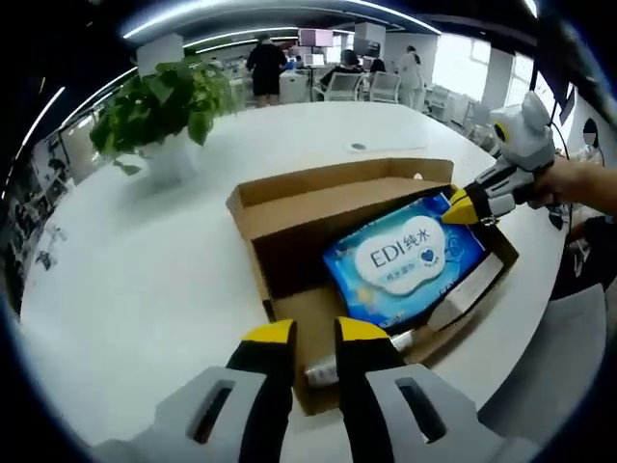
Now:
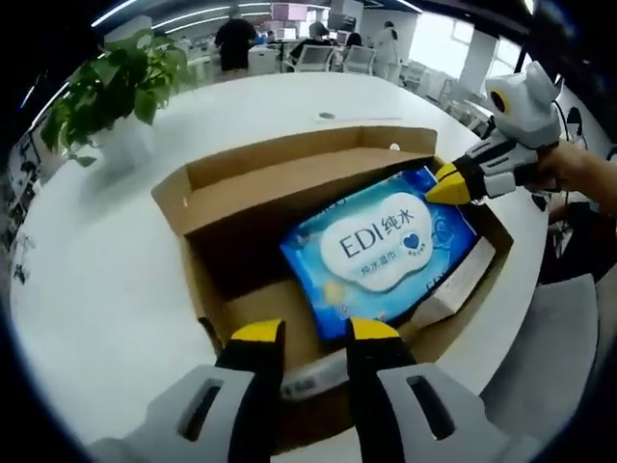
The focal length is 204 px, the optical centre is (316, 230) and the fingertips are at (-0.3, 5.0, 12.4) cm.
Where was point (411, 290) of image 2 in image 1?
[426, 295]
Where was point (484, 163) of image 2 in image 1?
[489, 187]
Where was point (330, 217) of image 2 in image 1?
[363, 235]
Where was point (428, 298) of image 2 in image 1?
[442, 302]
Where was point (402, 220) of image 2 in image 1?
[420, 238]
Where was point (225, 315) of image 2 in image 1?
[277, 308]
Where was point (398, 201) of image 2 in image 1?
[418, 222]
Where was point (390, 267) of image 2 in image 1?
[410, 276]
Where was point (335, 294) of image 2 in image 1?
[365, 296]
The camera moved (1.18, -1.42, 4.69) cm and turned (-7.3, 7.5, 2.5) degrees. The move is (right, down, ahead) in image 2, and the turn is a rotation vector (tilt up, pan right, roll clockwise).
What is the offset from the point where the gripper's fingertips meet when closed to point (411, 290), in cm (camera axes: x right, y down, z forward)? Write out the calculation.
Same point in image 1: (426, 295)
Lens distortion: large, but it mostly cancels out here
Without the rotation = (426, 295) rotated by (7.3, -7.5, -2.5) degrees = (393, 261)
Shift in y = 261 - 290 = -29 px
Pixels from centre = 261 - 230 = 31 px
Depth = (focal length × move down - pixels from centre × move ahead) / shift = (204 × (-1.42) - 31 × 4.69) / (-29) = (-289.68 - 145.39) / (-29) = -435.07 / (-29) = 15.0 cm
Right of the camera ≈ 7.8 cm
Down from the camera ≈ 5.0 cm
From the fingertips = (right, down, depth) - fingertips = (7.8, 5.0, 15.0) - (-0.3, 5.0, 12.4) = (8.1, 0.0, 2.6) cm
Would closing now pinch that exact spot? no
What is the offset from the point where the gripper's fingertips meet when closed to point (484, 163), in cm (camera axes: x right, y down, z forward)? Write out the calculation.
Same point in image 1: (489, 187)
Lens distortion: too large to triangulate
Depth ≈ 14.0 cm
Right of the camera ≈ 16.3 cm
Down from the camera ≈ -6.5 cm
From the fingertips = (right, down, depth) - fingertips = (16.3, -6.5, 14.0) - (-0.3, 5.0, 12.4) = (16.6, -11.5, 1.6) cm
Would closing now pinch that exact spot? no
